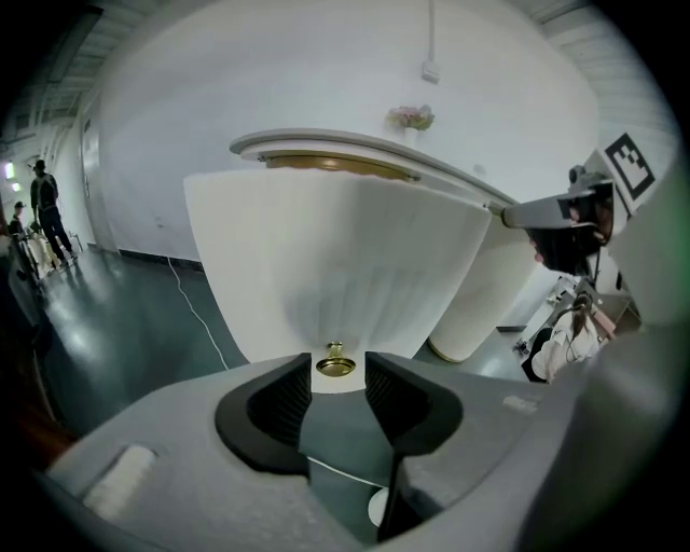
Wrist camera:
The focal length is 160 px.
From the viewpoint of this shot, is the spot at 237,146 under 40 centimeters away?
yep
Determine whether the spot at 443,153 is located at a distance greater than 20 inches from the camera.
yep
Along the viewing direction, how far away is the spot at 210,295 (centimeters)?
about 86.0 centimeters
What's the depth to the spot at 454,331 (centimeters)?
about 66.1 centimeters
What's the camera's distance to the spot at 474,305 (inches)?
about 22.4 inches
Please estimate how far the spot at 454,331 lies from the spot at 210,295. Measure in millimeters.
about 1379 millimeters
